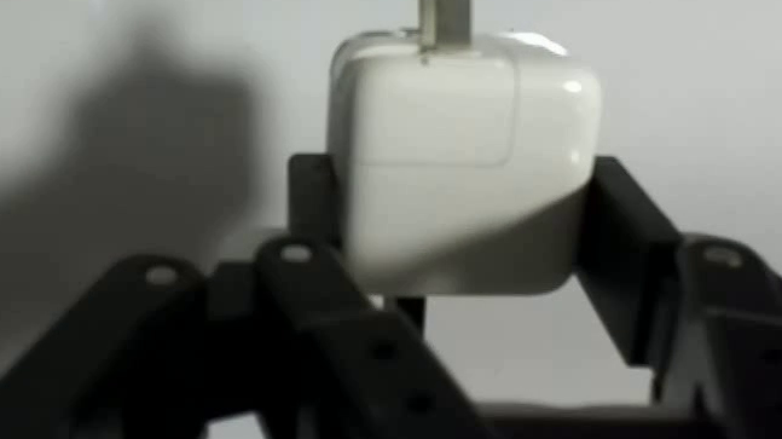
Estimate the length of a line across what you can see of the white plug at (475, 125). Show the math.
True span ≈ 4.5 cm
Endpoints: (327, 116), (599, 134)
Span in pixels = √((599 − 327)² + (134 − 116)²) = 273 px
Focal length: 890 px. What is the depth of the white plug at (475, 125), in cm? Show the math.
Distance from the camera = focal length × true span ÷ span in pixels = 890 × 4.5 ÷ 273 = 14.7 cm
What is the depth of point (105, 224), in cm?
25.8
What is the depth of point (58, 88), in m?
0.25
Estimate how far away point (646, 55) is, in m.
0.28
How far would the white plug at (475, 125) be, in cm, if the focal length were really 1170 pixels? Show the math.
Distance from the camera = focal length × true span ÷ span in pixels = 1170 × 4.5 ÷ 273 = 19.3 cm
